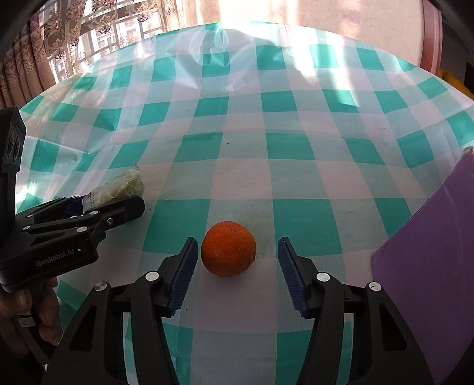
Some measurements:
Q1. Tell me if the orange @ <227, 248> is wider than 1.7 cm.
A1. Yes.

